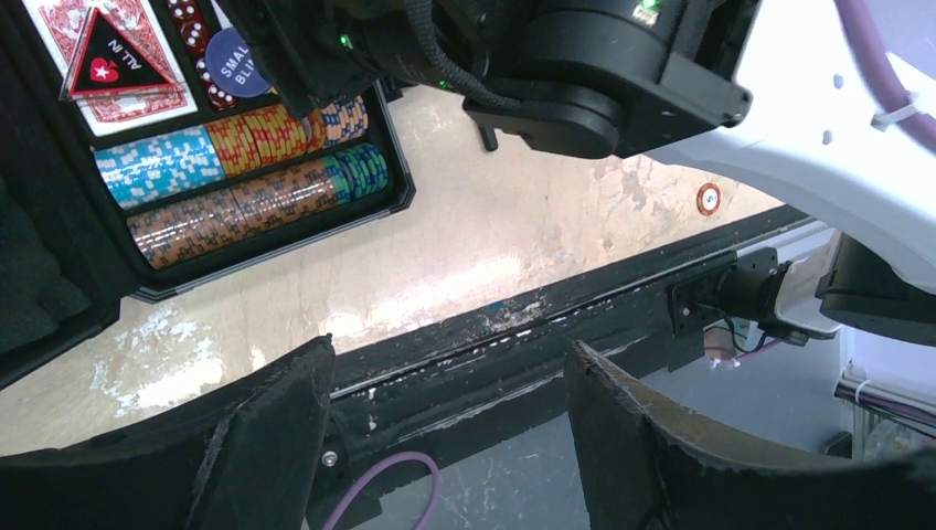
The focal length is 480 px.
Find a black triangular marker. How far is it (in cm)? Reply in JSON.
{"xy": [115, 72], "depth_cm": 30.4}
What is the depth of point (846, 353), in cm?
77.0
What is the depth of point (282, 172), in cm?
35.1
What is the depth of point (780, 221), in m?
0.665
